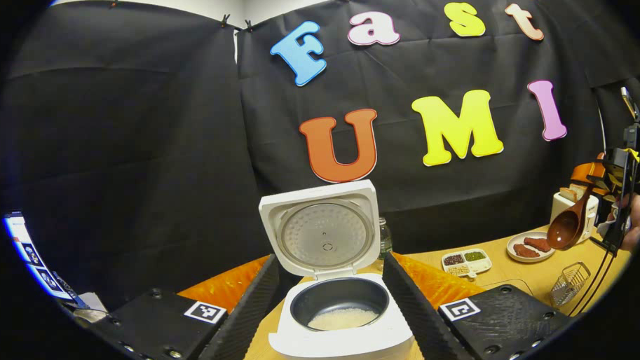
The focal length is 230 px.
distance camera to the point at (521, 106): 0.561 m.
distance camera to the point at (266, 147): 0.932 m.
distance camera to the point at (372, 248): 0.473 m.
distance camera to the point at (427, 218): 0.757 m.
